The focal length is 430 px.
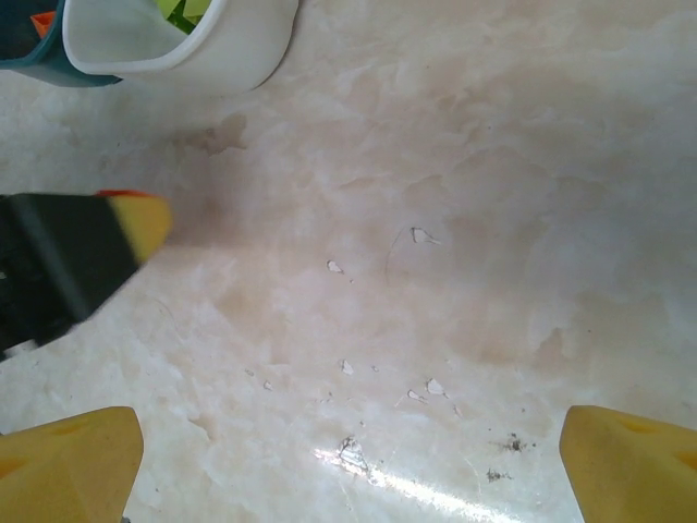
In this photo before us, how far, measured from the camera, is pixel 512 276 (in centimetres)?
18.7

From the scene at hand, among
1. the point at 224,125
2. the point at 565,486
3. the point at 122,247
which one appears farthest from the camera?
the point at 224,125

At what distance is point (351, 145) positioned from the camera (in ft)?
0.78

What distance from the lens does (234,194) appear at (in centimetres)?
28.0

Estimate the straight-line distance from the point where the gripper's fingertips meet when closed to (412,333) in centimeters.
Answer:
11.9

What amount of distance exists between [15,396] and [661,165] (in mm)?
522

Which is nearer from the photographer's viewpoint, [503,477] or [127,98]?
[503,477]

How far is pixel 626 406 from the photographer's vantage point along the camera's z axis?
16.1 centimetres

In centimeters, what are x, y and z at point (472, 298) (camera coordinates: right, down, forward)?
(5.6, 1.4, 19.5)

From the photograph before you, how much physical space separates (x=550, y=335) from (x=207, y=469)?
0.719 feet

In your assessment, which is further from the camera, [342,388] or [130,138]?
[130,138]

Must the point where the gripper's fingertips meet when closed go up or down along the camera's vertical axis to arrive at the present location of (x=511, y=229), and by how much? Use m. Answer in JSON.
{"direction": "up", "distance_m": 0.052}

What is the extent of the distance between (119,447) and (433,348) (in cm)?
14.5

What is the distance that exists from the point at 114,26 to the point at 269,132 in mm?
155

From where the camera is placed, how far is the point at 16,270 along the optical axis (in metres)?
0.17

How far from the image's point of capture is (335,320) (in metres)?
0.23

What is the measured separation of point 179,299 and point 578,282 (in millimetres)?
246

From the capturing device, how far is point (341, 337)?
228mm

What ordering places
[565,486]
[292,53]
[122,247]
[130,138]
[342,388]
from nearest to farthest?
[565,486] → [122,247] → [342,388] → [292,53] → [130,138]

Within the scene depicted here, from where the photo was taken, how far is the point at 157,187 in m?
0.32

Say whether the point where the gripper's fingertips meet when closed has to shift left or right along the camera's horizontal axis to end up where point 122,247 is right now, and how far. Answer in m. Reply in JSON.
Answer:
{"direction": "left", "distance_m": 0.103}

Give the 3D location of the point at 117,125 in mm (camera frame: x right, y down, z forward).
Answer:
(-196, -119, 360)

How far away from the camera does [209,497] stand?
10.41 inches

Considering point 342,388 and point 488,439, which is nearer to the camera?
point 488,439

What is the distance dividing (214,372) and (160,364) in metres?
0.05

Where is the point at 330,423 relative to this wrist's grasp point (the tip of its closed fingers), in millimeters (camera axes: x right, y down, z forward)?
(-10, 48, 133)

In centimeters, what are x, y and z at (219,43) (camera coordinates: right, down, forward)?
(-6.6, -11.4, 21.8)
